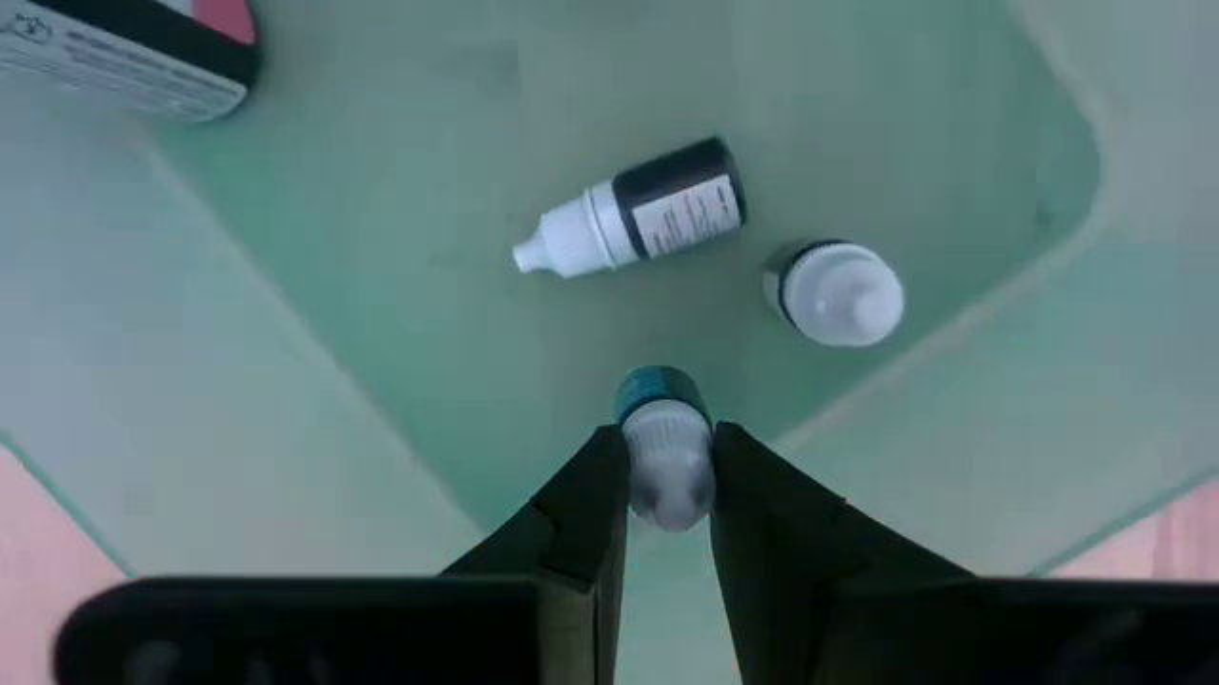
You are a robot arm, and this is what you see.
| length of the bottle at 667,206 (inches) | 2.0 |
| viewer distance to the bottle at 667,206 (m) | 0.125 |
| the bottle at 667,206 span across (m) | 0.018 |
